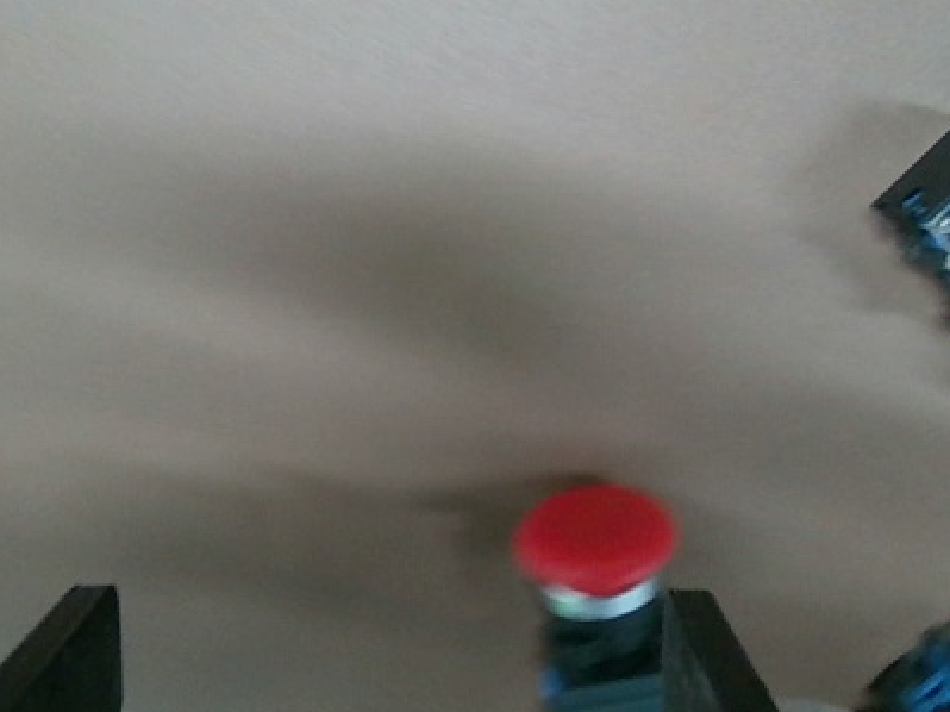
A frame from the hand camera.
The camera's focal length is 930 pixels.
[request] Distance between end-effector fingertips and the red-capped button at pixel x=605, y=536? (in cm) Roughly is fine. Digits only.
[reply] 7
